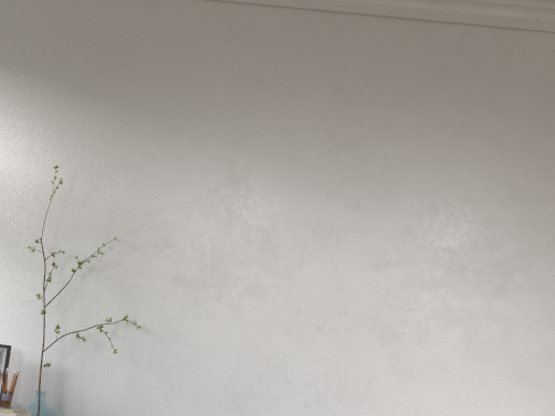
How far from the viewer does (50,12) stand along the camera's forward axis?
7.21 m

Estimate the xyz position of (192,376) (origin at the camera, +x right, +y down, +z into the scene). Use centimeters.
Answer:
(-57, 114, 662)

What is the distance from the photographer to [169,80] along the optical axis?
22.9ft

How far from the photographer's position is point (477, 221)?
6446 mm

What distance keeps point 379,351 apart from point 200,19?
2618 millimetres

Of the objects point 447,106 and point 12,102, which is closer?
point 447,106

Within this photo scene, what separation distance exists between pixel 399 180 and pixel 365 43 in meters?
0.98

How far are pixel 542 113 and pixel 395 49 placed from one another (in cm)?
109

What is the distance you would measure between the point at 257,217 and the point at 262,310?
632 millimetres

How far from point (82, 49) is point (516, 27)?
302cm

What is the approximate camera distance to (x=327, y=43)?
6821mm

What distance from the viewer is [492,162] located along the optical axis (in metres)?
6.49

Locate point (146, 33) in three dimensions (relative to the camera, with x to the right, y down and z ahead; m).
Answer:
(-0.90, -1.21, 7.06)

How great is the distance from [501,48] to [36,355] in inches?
149

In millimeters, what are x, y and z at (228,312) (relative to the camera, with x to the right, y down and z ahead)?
(-326, 710, 6649)

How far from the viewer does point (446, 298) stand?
6.40 metres

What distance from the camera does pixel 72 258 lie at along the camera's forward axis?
6901mm

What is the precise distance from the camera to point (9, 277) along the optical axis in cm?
696

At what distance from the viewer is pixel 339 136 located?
6.70 meters

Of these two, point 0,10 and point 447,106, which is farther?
point 0,10

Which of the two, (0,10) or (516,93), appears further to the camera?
(0,10)
